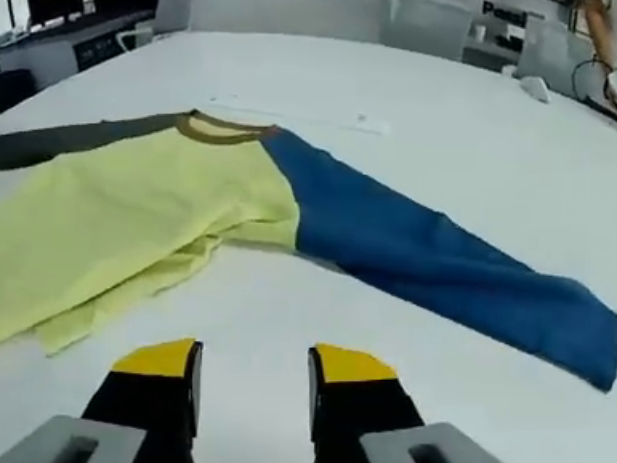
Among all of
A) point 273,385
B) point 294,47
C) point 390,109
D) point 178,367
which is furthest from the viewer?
point 294,47

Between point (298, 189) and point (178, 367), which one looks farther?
point (298, 189)

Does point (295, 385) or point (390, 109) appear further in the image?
point (390, 109)

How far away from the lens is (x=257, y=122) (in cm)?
42.3

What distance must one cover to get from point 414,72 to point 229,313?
67.8 centimetres

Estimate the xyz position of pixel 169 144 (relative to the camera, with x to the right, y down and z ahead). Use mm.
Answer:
(-161, -100, 362)

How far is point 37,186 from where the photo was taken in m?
0.282

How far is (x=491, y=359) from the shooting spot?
7.74 inches

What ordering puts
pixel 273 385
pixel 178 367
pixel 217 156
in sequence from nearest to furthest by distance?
pixel 178 367, pixel 273 385, pixel 217 156

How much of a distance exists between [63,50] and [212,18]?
127.5 centimetres

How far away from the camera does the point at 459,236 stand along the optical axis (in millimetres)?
282

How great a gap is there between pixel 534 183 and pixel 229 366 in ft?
1.333

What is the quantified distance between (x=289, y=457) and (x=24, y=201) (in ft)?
1.133

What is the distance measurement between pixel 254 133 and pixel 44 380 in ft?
1.101

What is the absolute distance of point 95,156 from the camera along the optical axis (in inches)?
13.18

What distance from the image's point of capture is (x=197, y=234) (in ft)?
0.784

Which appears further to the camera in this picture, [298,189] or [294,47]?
[294,47]

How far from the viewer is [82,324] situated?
0.603 feet

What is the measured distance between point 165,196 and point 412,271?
0.728 ft

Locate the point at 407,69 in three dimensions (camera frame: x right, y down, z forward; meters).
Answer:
(0.241, -0.357, 0.690)

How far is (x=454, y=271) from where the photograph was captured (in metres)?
0.246

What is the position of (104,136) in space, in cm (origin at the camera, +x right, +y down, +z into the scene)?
(-26.2, -12.0, 37.0)

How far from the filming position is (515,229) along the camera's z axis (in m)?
0.297
